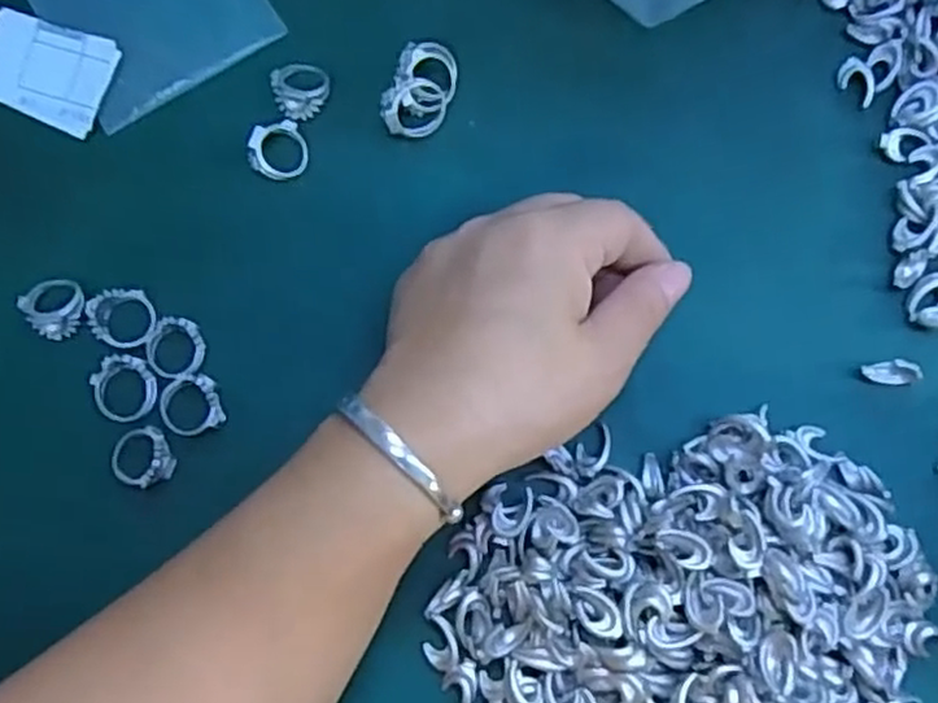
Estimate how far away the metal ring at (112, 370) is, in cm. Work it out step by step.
Endpoints: (123, 354), (123, 423)
Real span ≈ 2.5 cm
Apparent span = 423 − 354 = 69 px
Focal length ≈ 840 px
Depth = focal length × real span ÷ apparent span = 840 × 2.5 ÷ 69 = 30.4 cm
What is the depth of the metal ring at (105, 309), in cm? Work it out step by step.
Endpoints: (85, 314), (156, 314)
Real span ≈ 2.6 cm
Apparent span = 156 − 85 = 71 px
Depth = focal length × real span ÷ apparent span = 840 × 2.6 ÷ 71 = 30.8 cm
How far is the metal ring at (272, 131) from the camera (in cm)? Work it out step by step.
Endpoints: (247, 150), (308, 151)
Real span ≈ 2.3 cm
Apparent span = √((308 − 247)² + (151 − 150)²) = 61 px
Depth = focal length × real span ÷ apparent span = 840 × 2.3 ÷ 61 = 31.7 cm
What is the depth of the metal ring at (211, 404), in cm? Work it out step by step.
Endpoints: (159, 411), (224, 411)
Real span ≈ 2.3 cm
Apparent span = 224 − 159 = 65 px
Depth = focal length × real span ÷ apparent span = 840 × 2.3 ÷ 65 = 29.7 cm
